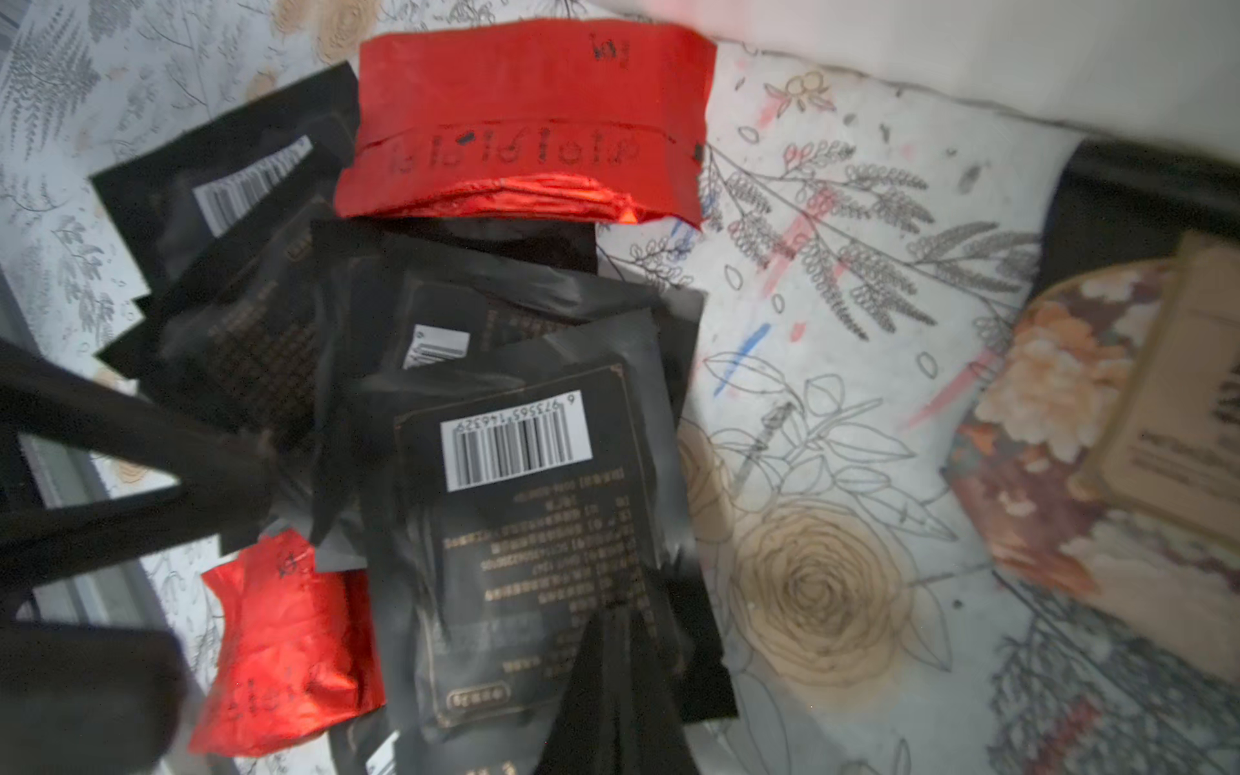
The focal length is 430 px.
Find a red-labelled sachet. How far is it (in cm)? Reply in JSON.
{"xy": [549, 117], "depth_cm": 10.9}
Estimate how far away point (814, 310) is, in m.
0.106
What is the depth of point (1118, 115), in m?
0.080
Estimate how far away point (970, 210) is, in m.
0.097
